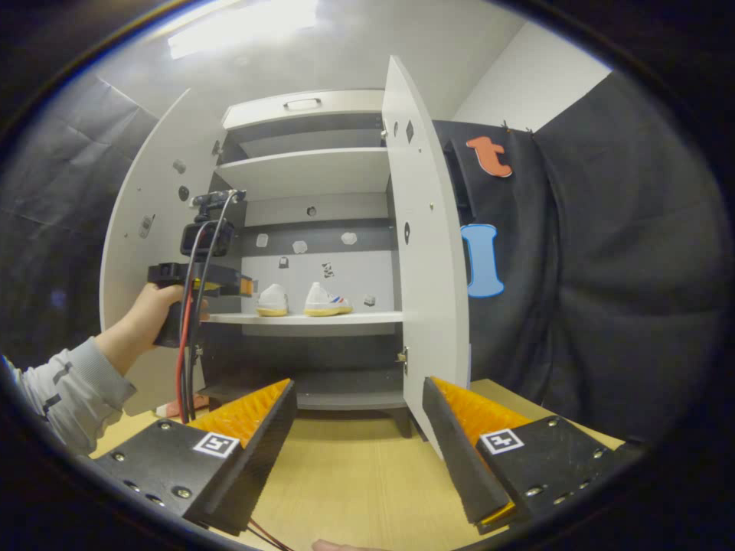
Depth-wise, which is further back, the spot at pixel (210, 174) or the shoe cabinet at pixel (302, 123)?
the shoe cabinet at pixel (302, 123)
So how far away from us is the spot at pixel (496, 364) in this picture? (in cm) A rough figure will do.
roughly 82 centimetres
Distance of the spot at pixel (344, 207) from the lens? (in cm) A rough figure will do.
roughly 79 centimetres
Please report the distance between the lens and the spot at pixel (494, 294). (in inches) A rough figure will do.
roughly 33 inches
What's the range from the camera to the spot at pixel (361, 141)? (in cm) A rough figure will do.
roughly 70 centimetres
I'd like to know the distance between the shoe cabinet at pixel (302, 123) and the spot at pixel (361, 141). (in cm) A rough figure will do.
roughly 21 centimetres
